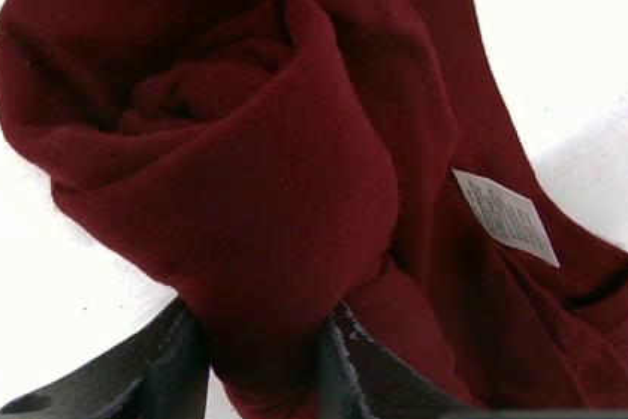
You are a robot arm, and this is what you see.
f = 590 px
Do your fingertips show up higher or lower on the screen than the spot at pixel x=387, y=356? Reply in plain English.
The fingertips are higher in the photo.
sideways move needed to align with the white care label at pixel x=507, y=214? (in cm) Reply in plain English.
The TCP must translate sideways to align with the white care label at pixel x=507, y=214, by 7.8 cm to the right.
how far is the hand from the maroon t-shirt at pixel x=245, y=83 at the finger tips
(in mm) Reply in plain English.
The maroon t-shirt at pixel x=245, y=83 is located 54 mm from the end effector's fingertips.
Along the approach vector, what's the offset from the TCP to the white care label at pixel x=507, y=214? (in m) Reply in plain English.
The gripper's remaining advance to be level with the white care label at pixel x=507, y=214 is 0.047 m.
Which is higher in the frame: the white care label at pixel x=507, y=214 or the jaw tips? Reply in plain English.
In the frame, the white care label at pixel x=507, y=214 appears higher than the jaw tips.
